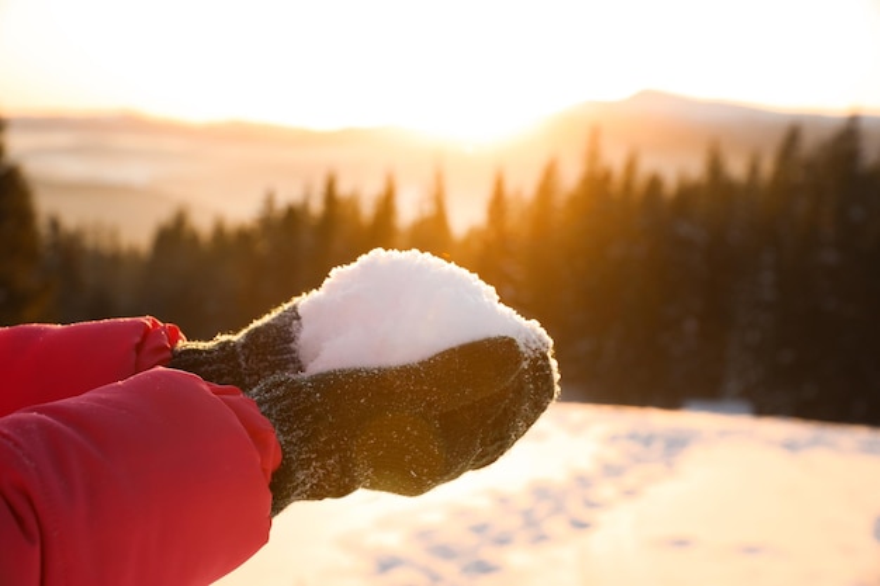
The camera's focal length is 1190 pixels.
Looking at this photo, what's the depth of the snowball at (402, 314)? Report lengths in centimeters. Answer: around 82.6 centimeters
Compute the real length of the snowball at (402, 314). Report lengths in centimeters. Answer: around 16.5 centimeters
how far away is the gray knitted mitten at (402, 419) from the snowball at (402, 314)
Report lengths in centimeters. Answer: around 7.8 centimeters
